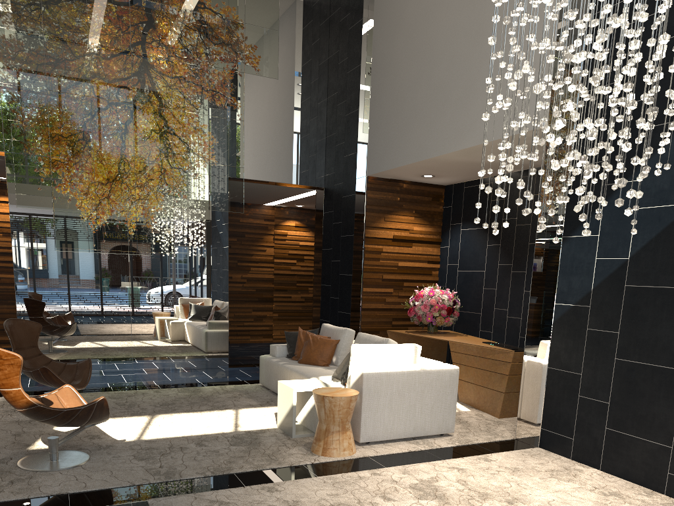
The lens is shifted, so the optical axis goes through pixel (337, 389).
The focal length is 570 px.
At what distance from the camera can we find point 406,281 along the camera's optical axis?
8.28 meters

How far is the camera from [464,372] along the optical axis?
6789 mm

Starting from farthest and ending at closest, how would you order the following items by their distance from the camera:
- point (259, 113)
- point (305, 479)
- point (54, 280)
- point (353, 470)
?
point (259, 113), point (54, 280), point (353, 470), point (305, 479)

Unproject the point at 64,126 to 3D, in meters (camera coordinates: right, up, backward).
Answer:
(-3.09, 2.98, -6.43)

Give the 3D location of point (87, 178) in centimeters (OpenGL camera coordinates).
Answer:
(-292, 246, -663)

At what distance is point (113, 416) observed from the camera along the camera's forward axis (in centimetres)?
565

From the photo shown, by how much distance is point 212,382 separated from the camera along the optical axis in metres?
7.60

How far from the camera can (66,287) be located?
7576 mm

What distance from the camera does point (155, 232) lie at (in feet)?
23.2

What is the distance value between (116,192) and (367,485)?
4980 mm

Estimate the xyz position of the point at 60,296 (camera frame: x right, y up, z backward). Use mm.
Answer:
(-3682, 1243, -7568)

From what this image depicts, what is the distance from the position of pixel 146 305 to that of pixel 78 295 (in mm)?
881

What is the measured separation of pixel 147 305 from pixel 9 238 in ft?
11.7

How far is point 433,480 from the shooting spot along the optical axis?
4.21m

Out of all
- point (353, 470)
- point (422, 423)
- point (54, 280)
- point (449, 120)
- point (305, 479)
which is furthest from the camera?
point (54, 280)

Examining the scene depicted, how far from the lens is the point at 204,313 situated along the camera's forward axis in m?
8.45

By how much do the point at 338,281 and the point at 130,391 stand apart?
3497mm

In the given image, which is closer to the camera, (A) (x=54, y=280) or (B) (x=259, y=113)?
(A) (x=54, y=280)

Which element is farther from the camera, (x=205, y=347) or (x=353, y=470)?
(x=205, y=347)

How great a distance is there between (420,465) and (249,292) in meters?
7.99

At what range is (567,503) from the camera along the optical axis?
12.7 feet

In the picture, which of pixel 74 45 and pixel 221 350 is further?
pixel 221 350

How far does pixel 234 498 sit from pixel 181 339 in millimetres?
5113
